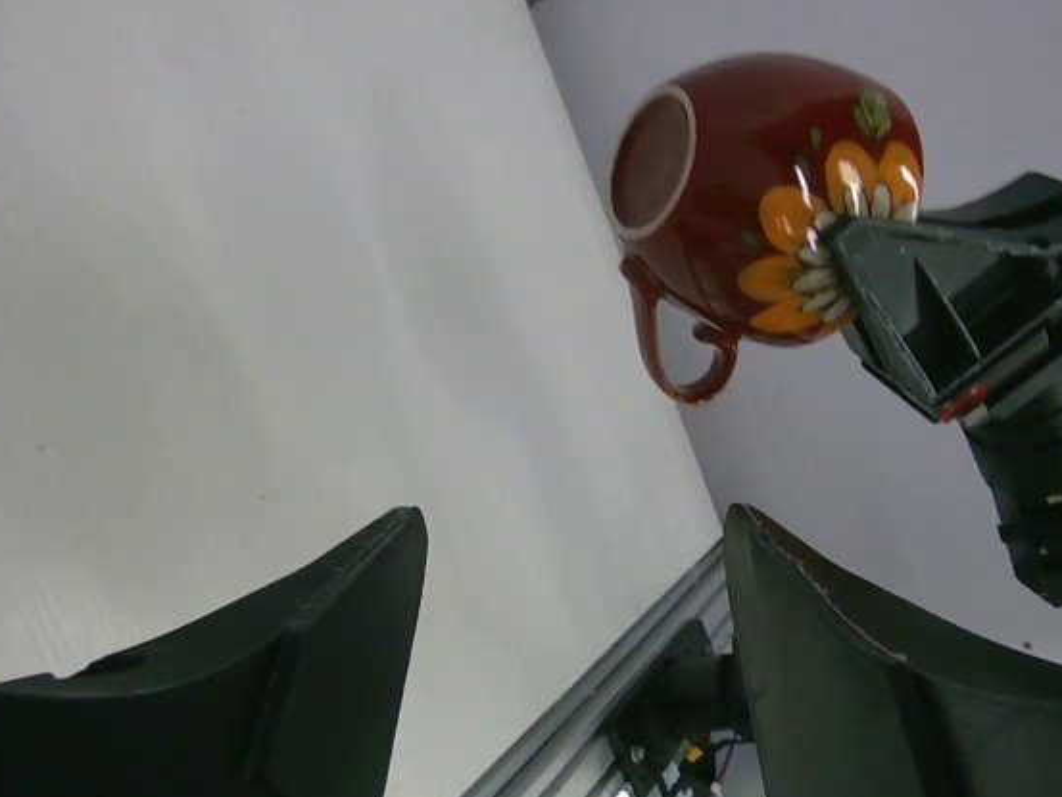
The small dark red mug at <755, 148> is roughly 10.6 cm across.
The small dark red mug at <755, 148> is at a depth of 25.2 cm.
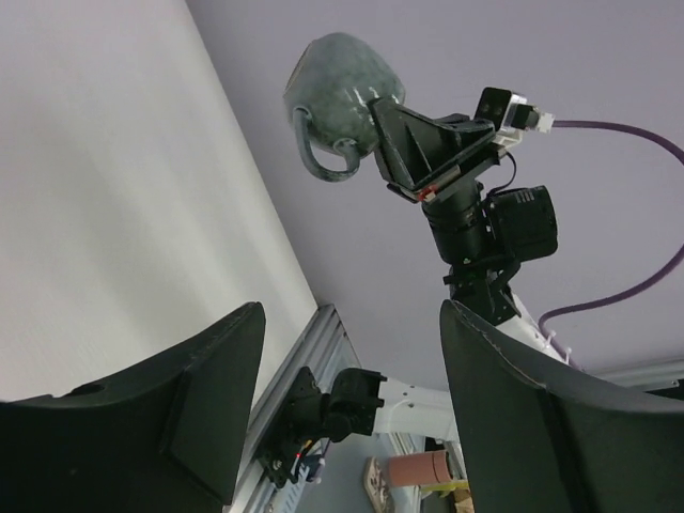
The dark mug at <340, 74> is roughly 8.6 cm across.
The dark mug at <340, 74> is at a depth of 33.6 cm.
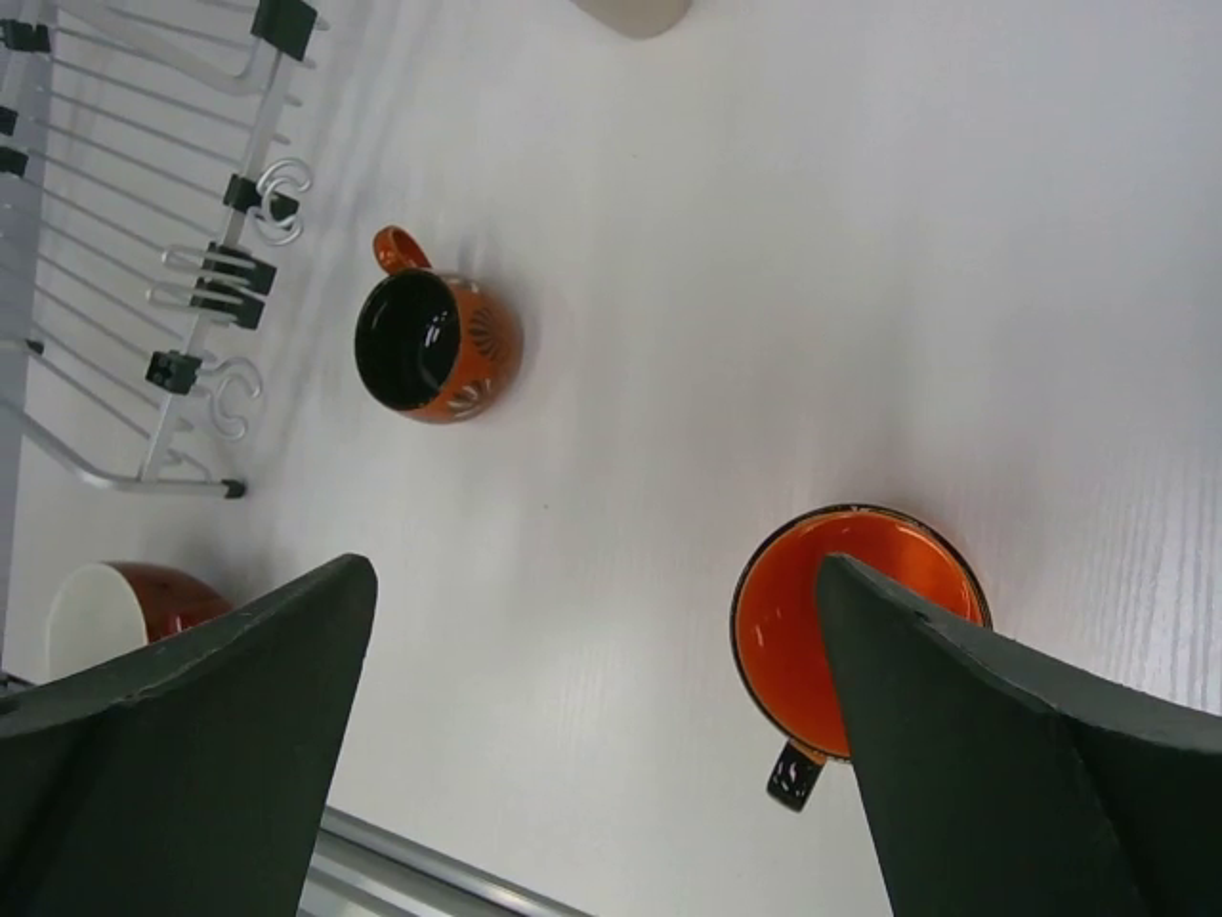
The mug at <440, 344> is roughly 8.6 cm across.
The mug at <440, 344> is at a depth of 42.6 cm.
